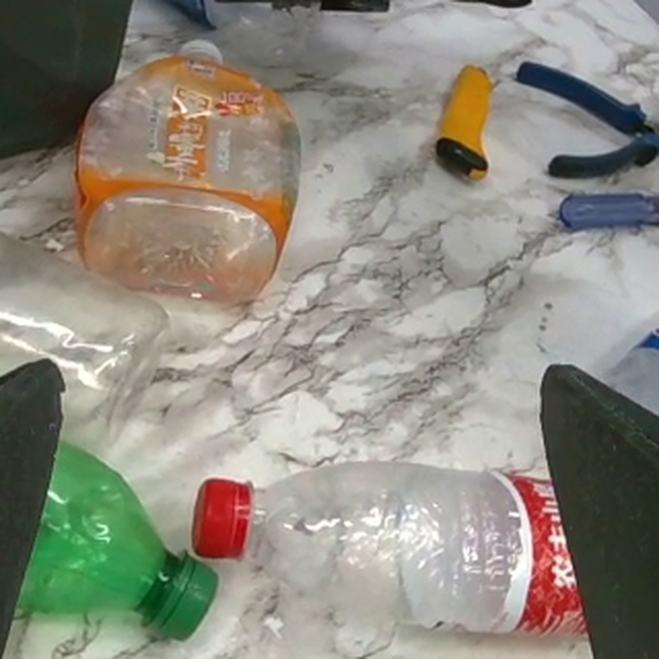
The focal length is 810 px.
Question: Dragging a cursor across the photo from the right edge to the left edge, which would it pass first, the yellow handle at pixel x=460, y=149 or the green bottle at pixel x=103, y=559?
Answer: the yellow handle

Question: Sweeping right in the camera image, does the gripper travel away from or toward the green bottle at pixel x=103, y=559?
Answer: away from

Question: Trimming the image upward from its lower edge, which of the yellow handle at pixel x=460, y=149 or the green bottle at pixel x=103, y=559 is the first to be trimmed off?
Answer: the green bottle

